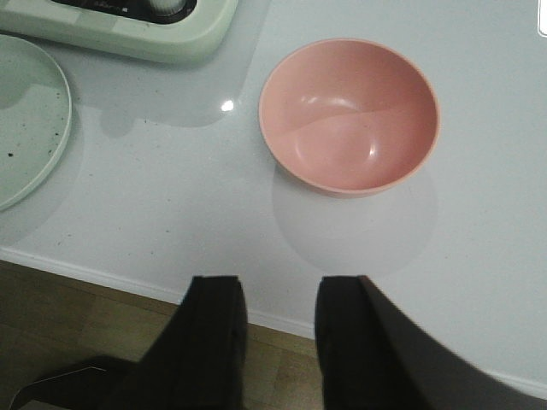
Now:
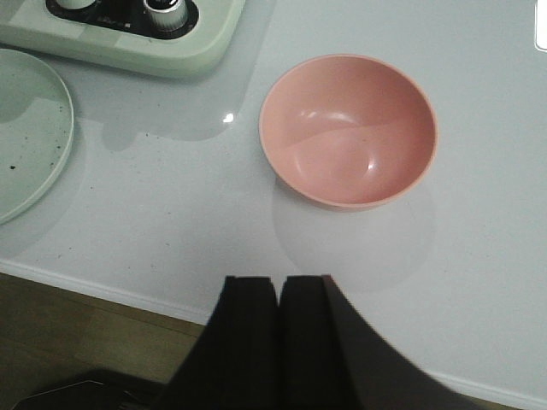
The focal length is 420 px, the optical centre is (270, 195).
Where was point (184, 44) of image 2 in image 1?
[182, 29]
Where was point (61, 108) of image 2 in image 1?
[58, 95]
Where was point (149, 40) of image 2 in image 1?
[147, 25]
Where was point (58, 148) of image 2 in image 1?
[56, 135]
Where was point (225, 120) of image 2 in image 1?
[224, 106]
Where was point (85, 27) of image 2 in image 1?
[82, 12]
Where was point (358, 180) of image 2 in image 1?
[359, 167]
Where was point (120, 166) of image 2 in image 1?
[119, 153]
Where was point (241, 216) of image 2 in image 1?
[241, 203]
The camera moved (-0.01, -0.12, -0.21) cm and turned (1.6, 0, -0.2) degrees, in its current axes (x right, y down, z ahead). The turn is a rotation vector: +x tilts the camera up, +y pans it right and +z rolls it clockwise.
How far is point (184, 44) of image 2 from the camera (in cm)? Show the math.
Match in image 1: (182, 29)
Lens distortion: small
Corrected for the turn = (182, 29) rotated by (-1.6, 0, 0.2) degrees = (183, 42)
Disparity in y = 42 - 44 = -2 px, too small to triangulate
Depth ≈ 34.8 cm
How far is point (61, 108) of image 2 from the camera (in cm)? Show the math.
Match in image 1: (58, 95)
Lens distortion: small
Corrected for the turn = (58, 95) rotated by (-1.6, 0, 0.2) degrees = (60, 107)
Disparity in x = 60 - 61 = -1 px, too small to triangulate
Depth ≈ 38.5 cm
